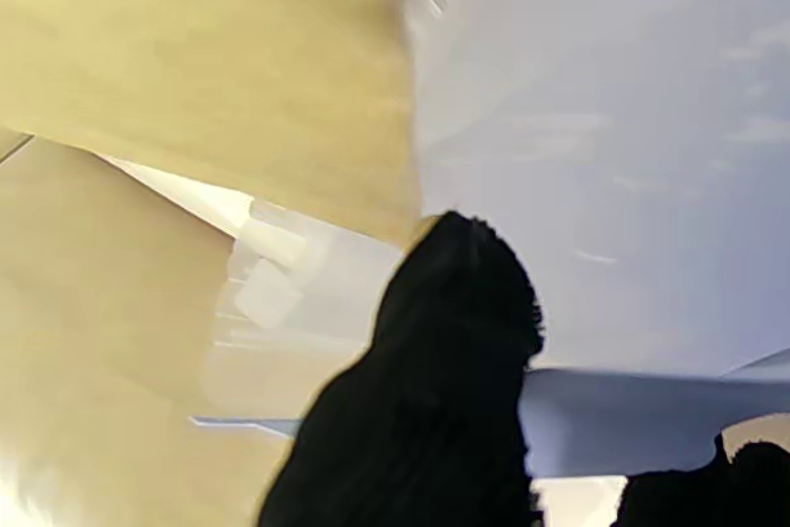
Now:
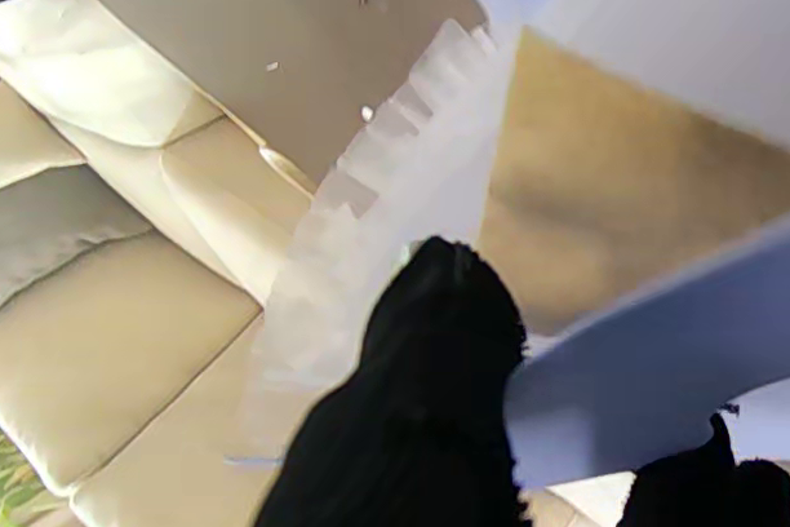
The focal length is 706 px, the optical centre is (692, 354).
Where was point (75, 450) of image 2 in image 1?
out of view
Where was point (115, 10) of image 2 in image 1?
out of view
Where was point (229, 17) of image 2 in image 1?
out of view
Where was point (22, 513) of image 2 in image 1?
out of view
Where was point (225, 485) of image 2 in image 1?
out of view
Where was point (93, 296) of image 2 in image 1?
out of view
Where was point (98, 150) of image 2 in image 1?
out of view
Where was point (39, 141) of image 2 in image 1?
out of view
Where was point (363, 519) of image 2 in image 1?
on the gripper
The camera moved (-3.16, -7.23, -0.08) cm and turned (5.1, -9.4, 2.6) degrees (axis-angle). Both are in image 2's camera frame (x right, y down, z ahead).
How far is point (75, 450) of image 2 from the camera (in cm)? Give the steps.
Same point in image 1: out of view, so can't triangulate
Estimated depth ≈ 54.4 cm
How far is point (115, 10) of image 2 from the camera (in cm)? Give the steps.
Same point in image 1: out of view, so can't triangulate
Estimated depth ≈ 78.1 cm
